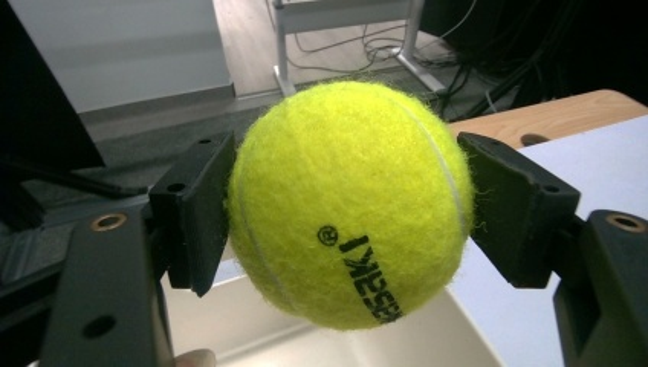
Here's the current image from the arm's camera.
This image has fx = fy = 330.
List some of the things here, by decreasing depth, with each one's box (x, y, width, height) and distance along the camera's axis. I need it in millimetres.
- black cable: [287, 24, 118, 51], 2081 mm
- black cable: [414, 52, 46, 17], 2010 mm
- black cable: [437, 64, 37, 55], 1942 mm
- white sheet: [449, 116, 199, 251], 437 mm

